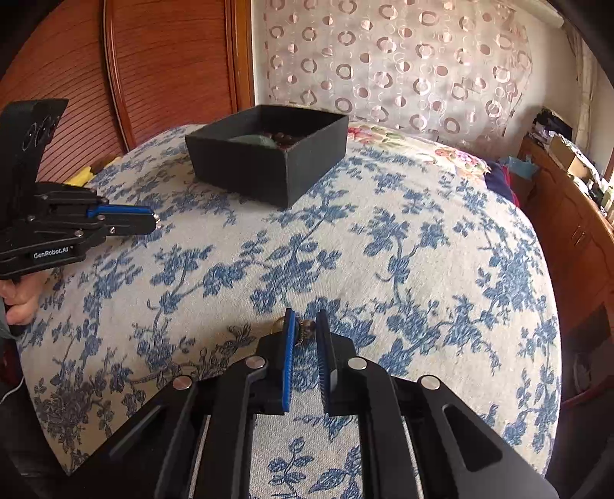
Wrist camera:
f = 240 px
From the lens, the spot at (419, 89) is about 134.8 centimeters away.
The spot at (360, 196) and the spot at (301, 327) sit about 14.4 centimeters from each other.
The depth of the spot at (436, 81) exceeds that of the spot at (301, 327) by 110.1 centimeters.
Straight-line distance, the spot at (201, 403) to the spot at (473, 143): 221.7 centimeters.
